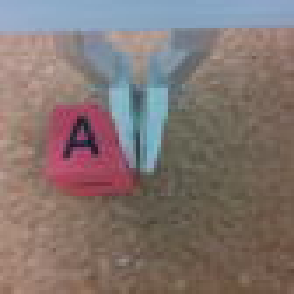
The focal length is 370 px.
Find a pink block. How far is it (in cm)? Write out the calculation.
Location: (85, 159)
Opposite edges: (52, 153), (118, 146)
Size in the image = √((118 − 52)² + (153 − 146)²) = 66 px
Physical size ≈ 2.9 cm
Distance = focal length × physical size ÷ size in the image = 370 × 2.9 ÷ 66 = 16.3 cm
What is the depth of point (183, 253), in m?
0.180
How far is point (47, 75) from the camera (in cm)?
22.9
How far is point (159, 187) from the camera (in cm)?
19.5
